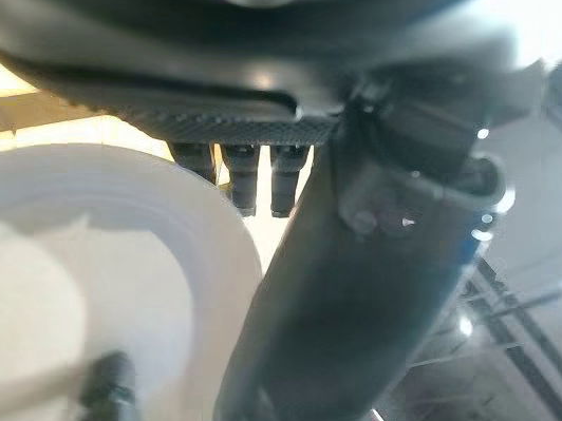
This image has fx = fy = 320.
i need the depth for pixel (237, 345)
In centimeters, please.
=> Roughly 8.1 centimeters.
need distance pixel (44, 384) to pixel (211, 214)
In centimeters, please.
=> Roughly 10.3 centimeters.
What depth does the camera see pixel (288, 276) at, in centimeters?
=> Roughly 6.7 centimeters.
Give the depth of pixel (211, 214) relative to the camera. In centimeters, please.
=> Roughly 14.4 centimeters.
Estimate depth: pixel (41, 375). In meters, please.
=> Roughly 0.135 meters.
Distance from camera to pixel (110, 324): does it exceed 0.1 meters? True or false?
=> True.
